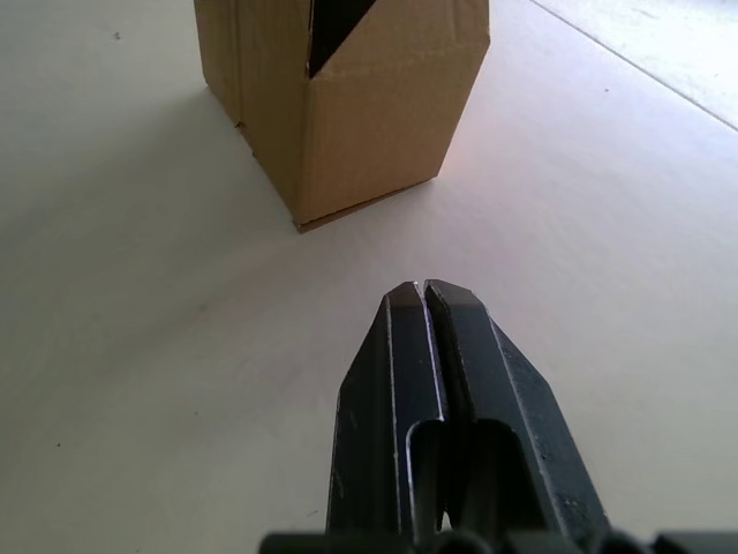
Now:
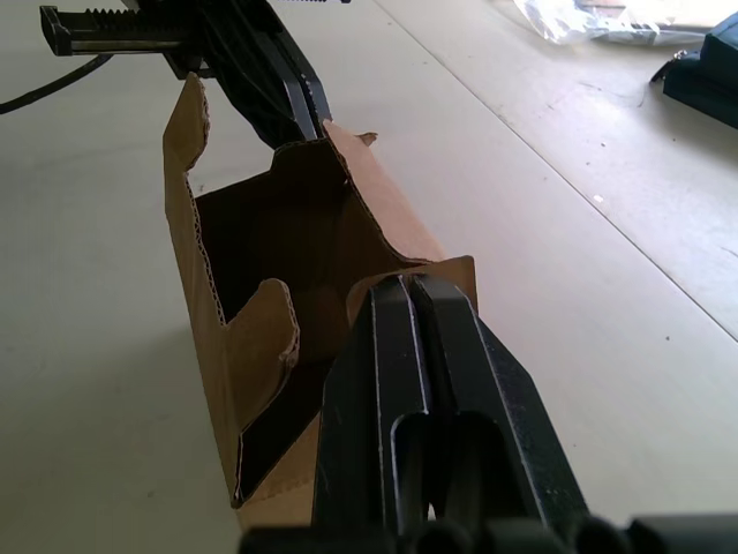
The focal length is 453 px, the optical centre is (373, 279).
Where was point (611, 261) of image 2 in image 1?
[527, 36]
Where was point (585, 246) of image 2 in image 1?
[502, 27]
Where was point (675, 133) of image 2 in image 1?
out of view
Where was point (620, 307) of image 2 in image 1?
[545, 70]
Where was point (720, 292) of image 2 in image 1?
[615, 47]
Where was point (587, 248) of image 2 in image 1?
[504, 29]
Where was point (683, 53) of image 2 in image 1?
out of view
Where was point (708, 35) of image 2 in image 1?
out of view
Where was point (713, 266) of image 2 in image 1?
[606, 27]
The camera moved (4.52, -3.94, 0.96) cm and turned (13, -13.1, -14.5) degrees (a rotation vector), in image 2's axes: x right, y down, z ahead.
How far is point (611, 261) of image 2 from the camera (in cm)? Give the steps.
In image 1: (527, 36)
Lens distortion: small
Corrected for the turn = (527, 36) rotated by (-13, 13.1, 14.5) degrees = (682, 194)
Shift in x = 682 - 611 = 71 px
Pixels from centre = 682 - 373 = 309 px
Depth = (focal length * move right - pixels from centre * move ahead) / shift = (453 * 4.52 - 309 * 0.96) / 71 = (2047.56 - 296.64) / 71 = 1750.92 / 71 = 24.7 cm
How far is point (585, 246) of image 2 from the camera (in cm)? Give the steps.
In image 1: (502, 27)
Lens distortion: small
Corrected for the turn = (502, 27) rotated by (-13, 13.1, 14.5) degrees = (655, 181)
Shift in x = 655 - 585 = 70 px
Pixels from centre = 655 - 373 = 282 px
Depth = (focal length * move right - pixels from centre * move ahead) / shift = (453 * 4.52 - 282 * 0.96) / 70 = (2047.56 - 270.72) / 70 = 1776.84 / 70 = 25.4 cm
